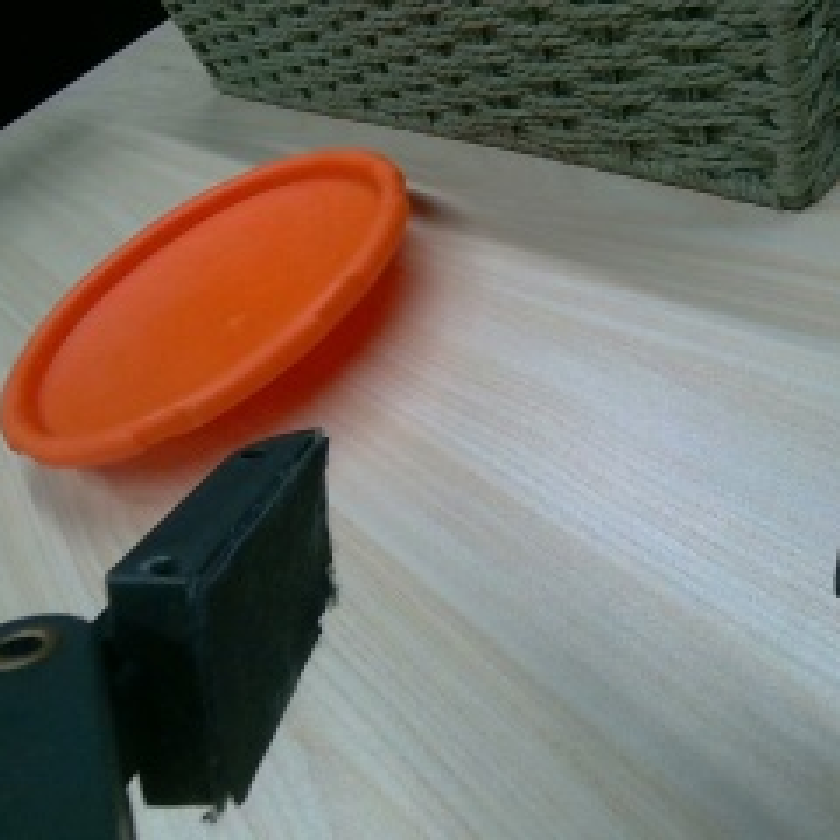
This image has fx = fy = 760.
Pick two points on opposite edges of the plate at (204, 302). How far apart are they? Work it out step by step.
Real size ≈ 14.7 cm
Opposite edges: (7, 442), (403, 178)
Size in the image = √((403 − 7)² + (442 − 178)²) = 476 px
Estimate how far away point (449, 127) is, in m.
0.30
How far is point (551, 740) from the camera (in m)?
0.14
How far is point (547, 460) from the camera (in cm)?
18.3
